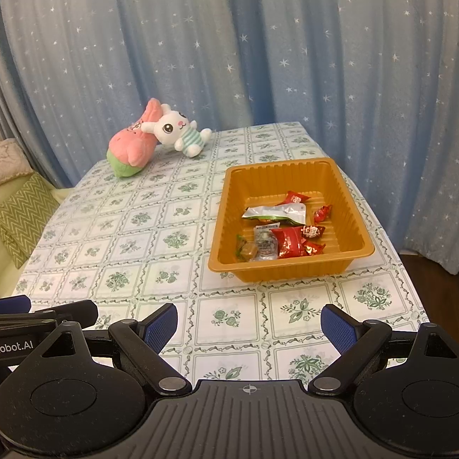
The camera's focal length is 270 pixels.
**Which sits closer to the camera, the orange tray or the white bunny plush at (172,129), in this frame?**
the orange tray

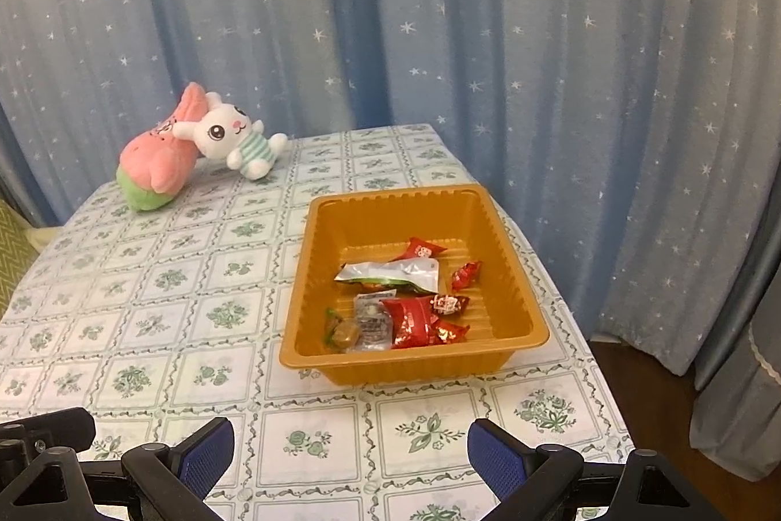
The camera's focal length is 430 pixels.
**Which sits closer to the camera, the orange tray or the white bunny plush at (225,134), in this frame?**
the orange tray

